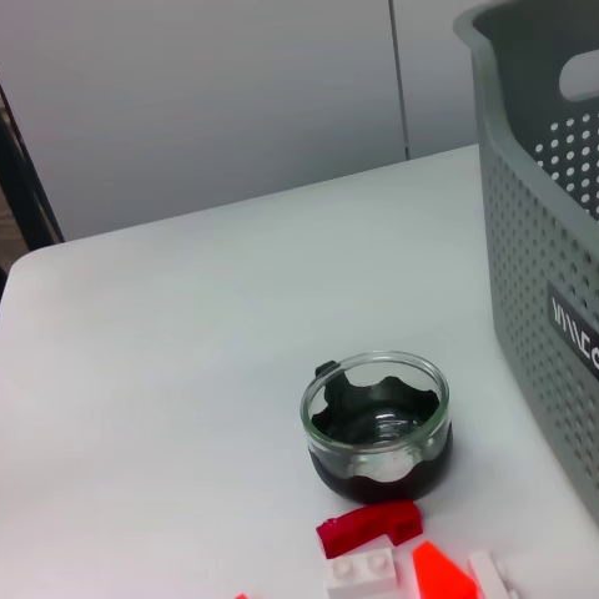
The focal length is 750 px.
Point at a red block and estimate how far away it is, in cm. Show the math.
Location: (398, 521)
Edge pixels: (320, 538), (421, 518)
Size in the image = sqrt((421 - 320)**2 + (538 - 518)**2) = 103 px
Physical size ~ 4.9 cm
Distance from the camera = focal length * physical size / size in the image = 750 * 4.9 / 103 = 35.7 cm
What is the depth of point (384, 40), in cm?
74.3
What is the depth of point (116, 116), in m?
0.758
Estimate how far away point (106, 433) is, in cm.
46.1
